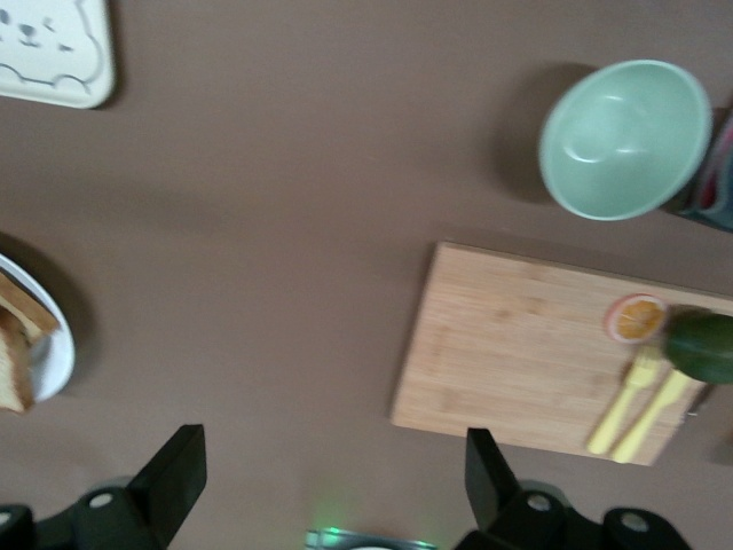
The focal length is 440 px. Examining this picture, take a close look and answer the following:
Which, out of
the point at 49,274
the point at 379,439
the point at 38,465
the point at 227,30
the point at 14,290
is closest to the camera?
the point at 227,30

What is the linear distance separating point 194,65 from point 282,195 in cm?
13.0

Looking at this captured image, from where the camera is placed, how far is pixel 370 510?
625mm

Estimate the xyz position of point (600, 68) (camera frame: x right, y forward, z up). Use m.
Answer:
(0.190, 0.360, 0.171)

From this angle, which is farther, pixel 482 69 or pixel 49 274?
pixel 49 274

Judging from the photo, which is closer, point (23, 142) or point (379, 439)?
point (23, 142)

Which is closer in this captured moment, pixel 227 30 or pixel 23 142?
pixel 227 30

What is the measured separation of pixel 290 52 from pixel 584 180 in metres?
0.272

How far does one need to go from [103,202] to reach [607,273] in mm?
503

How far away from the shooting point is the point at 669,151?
1.155ft

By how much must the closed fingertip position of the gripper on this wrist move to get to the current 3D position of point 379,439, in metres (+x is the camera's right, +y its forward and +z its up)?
(0.024, 0.397, -0.146)

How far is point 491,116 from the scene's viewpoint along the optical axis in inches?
14.99

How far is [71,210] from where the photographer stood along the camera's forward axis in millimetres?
438

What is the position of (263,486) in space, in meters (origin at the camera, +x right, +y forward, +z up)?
(-0.146, 0.612, -0.291)

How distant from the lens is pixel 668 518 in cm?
60.7

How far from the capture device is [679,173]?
34.7cm

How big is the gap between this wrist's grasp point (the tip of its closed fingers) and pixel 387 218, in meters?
0.290

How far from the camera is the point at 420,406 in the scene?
51.6 cm

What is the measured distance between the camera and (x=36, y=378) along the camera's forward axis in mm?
510

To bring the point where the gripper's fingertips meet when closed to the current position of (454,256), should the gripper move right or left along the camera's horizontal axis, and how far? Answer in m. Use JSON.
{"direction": "right", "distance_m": 0.093}

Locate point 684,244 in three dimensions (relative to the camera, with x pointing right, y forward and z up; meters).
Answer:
(0.306, 0.427, 0.031)

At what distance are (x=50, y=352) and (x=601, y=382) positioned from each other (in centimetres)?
61.5

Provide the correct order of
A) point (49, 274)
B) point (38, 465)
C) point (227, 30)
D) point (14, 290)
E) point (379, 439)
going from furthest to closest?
point (38, 465) > point (379, 439) > point (49, 274) > point (14, 290) > point (227, 30)

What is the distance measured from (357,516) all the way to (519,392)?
12.27 inches

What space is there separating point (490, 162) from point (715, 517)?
1.961ft

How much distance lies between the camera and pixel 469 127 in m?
0.386

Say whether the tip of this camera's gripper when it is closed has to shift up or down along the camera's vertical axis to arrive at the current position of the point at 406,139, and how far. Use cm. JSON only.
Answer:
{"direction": "up", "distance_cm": 18.2}
